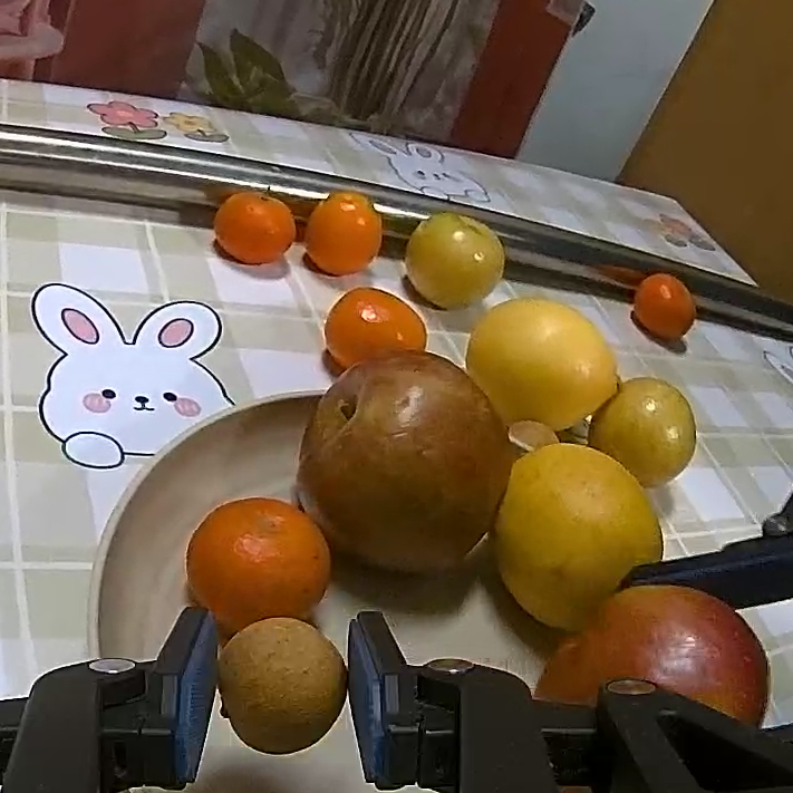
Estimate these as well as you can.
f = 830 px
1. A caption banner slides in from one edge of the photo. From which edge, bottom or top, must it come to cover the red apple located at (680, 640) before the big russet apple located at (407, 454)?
bottom
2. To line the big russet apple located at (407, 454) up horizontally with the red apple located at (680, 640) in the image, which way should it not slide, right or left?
left
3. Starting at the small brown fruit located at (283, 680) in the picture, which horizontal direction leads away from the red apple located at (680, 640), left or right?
left
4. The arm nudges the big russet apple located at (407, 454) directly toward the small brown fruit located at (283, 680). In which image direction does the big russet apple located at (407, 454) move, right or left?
left
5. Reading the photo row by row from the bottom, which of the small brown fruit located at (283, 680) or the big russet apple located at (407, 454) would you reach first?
the small brown fruit
